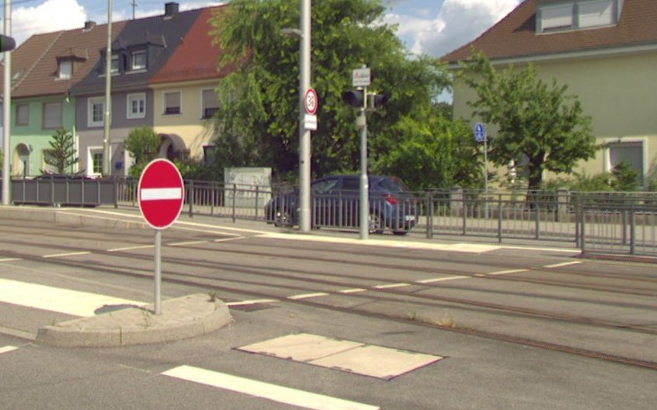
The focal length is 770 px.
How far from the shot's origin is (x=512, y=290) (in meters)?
9.76

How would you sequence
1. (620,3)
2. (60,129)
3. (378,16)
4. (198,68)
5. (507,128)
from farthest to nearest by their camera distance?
(60,129), (198,68), (378,16), (620,3), (507,128)

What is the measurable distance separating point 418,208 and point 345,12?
15692 millimetres

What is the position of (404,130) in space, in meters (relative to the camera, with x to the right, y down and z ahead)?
(2.64, -2.70, 29.51)

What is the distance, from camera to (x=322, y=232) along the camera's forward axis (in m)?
18.7

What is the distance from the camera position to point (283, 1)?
3293cm

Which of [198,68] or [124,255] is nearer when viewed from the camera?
[124,255]

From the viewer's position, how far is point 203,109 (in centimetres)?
3972

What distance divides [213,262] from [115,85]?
32.2m

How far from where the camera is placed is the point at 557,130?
27.5 meters

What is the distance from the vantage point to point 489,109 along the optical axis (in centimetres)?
3372

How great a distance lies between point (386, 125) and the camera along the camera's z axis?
31.4 m

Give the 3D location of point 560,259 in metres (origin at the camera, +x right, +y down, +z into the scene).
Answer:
(3.59, 0.82, 13.57)

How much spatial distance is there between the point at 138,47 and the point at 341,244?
101 feet

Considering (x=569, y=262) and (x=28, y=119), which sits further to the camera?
(x=28, y=119)

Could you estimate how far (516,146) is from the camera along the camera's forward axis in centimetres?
2797

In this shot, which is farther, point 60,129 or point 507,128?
point 60,129

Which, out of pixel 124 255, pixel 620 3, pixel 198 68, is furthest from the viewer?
pixel 198 68

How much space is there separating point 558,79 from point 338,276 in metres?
24.0

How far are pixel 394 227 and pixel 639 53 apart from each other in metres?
16.1

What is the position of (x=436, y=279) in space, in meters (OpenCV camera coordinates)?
(1.34, 0.92, 10.64)

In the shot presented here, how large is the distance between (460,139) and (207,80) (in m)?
15.3

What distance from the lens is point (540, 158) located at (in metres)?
28.7
